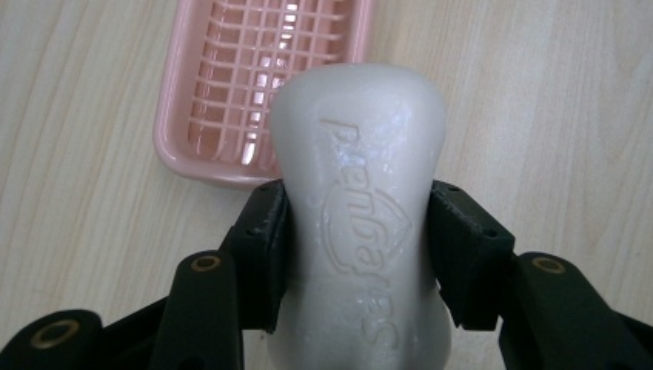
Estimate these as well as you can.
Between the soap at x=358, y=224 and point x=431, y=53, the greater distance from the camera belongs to point x=431, y=53.
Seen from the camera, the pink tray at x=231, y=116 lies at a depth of 16 centimetres.
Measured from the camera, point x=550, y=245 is 16 centimetres away.
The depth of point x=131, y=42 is 18 centimetres.
